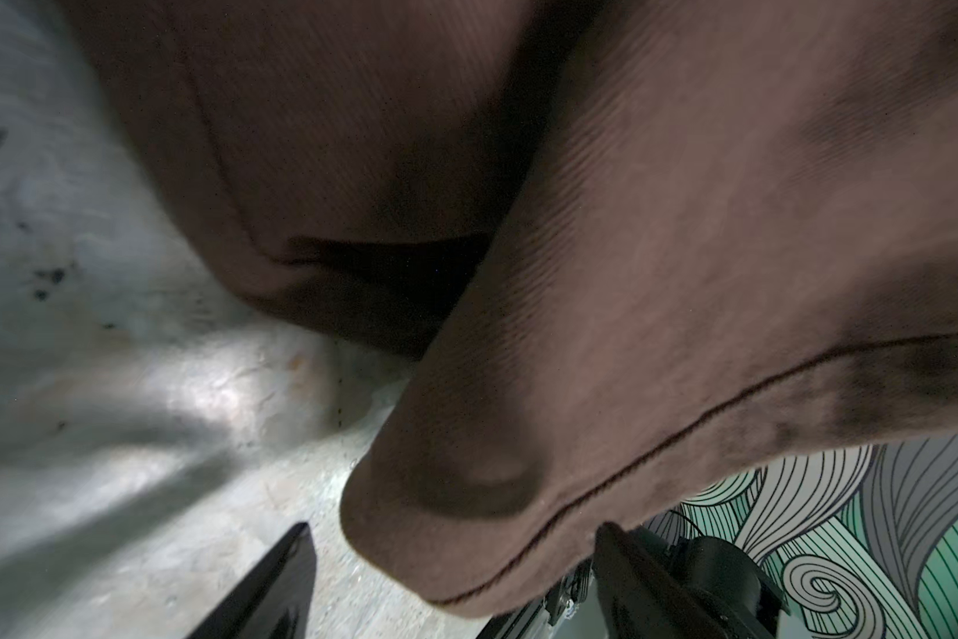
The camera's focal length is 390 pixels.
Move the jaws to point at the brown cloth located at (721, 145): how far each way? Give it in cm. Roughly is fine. right: 5, then up: 8
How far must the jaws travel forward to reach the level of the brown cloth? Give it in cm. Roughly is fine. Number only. 1
